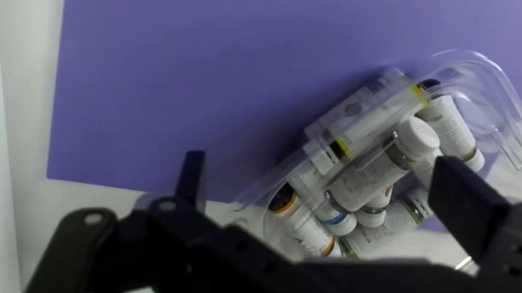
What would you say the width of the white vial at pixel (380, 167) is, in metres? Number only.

0.023

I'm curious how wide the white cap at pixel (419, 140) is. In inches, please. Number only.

0.9

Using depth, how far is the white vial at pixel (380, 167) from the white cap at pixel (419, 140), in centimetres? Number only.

2.8

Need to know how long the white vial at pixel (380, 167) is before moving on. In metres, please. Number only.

0.076

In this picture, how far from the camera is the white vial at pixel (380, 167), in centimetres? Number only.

25.0

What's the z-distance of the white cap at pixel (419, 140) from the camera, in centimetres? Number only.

23.5

